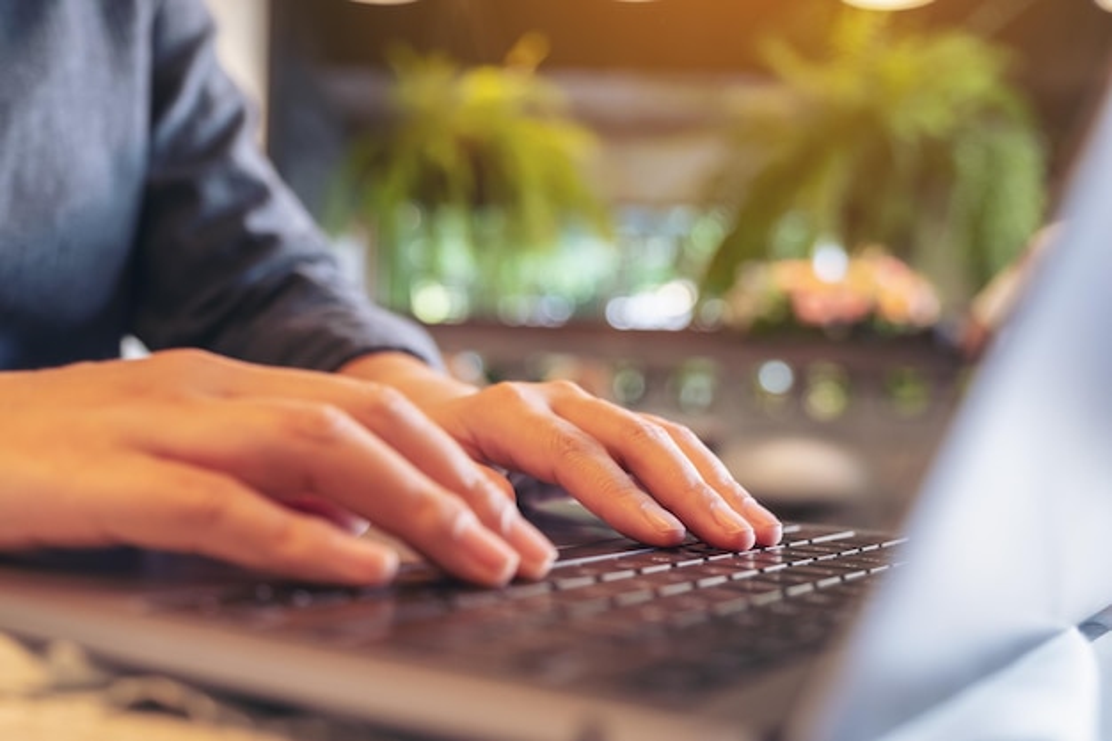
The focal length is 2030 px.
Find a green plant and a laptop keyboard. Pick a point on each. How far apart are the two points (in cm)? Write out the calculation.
Green plant: pixel (885, 155), depth ≈ 355.5 cm
Laptop keyboard: pixel (594, 615), depth ≈ 55.6 cm
Difference across the image ≈ 72.0 cm
Depth difference = 355.5 − 55.6 = 299.9 cm
Straight-line distance = √(difference across the image² + depth difference²) = √(72.0² + 299.9²) = 308.4 cm
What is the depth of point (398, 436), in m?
0.644
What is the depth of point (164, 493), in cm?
60.2
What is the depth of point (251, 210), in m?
1.163
